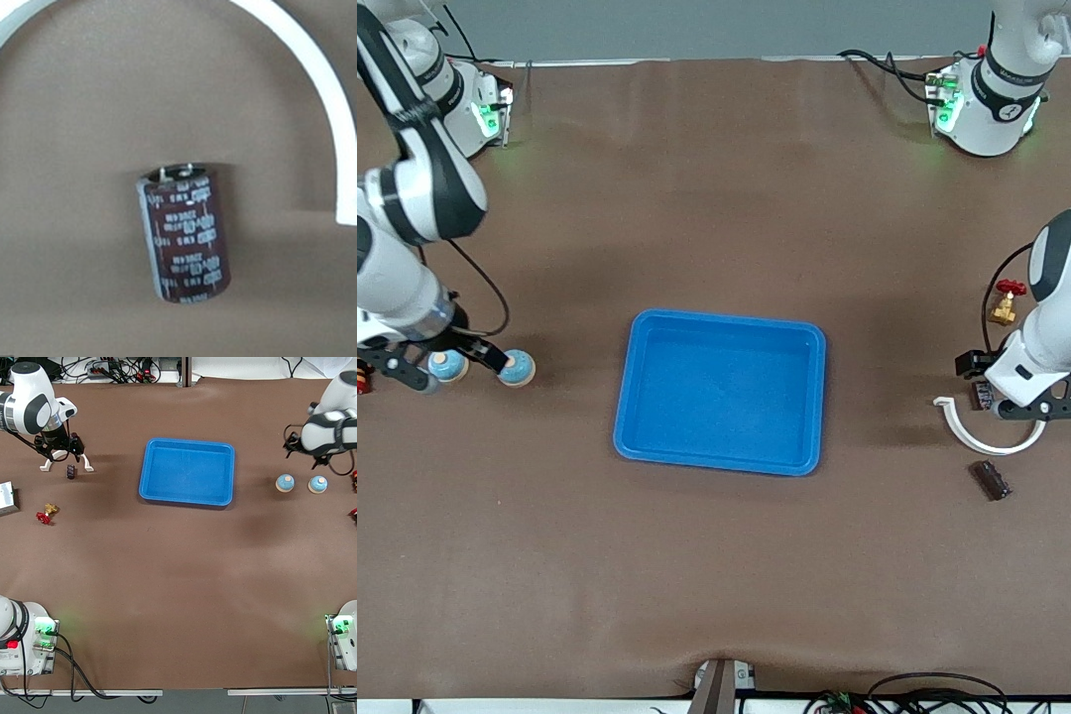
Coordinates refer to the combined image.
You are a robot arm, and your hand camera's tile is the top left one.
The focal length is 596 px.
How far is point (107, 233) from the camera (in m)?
0.24
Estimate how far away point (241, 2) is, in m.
0.19
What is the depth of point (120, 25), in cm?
22.1
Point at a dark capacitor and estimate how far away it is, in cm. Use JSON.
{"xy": [184, 238], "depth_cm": 21.3}
